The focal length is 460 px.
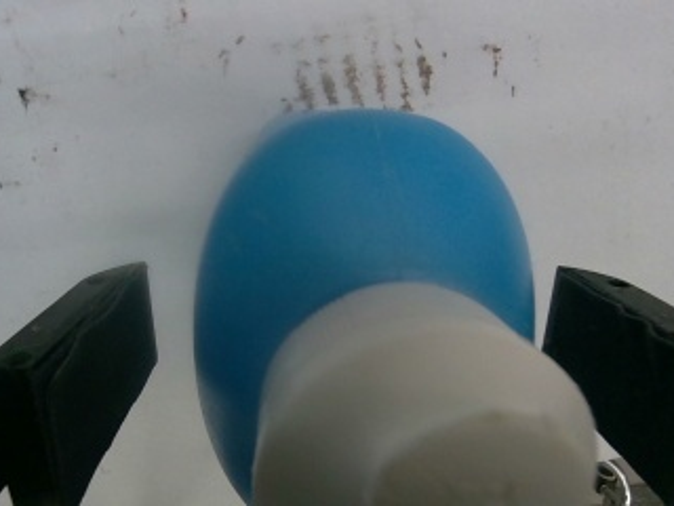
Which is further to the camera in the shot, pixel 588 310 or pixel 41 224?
pixel 41 224

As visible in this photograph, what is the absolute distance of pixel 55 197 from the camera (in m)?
0.20

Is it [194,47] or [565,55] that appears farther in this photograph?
[565,55]

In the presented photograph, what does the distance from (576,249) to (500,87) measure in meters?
0.10

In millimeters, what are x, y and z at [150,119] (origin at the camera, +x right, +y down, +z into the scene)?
(-85, -61, 202)

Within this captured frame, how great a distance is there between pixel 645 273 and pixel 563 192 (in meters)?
0.07

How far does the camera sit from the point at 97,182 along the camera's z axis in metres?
0.21

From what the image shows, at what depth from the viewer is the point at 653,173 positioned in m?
0.24

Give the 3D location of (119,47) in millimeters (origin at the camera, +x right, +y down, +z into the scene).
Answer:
(-96, -90, 193)

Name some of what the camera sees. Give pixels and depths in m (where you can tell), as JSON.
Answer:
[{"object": "blue bottle", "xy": [361, 275]}, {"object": "white paper sheet", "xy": [66, 135], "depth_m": 0.199}]

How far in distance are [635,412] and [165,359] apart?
0.686 feet

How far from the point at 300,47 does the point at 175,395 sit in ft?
0.61

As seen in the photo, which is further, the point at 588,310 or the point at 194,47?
the point at 194,47

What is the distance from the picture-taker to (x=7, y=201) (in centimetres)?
20.1

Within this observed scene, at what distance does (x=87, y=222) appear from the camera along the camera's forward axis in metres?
0.21

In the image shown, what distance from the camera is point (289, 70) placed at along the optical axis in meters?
0.21

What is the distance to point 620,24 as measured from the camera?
0.729 feet

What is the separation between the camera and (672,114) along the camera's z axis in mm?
238
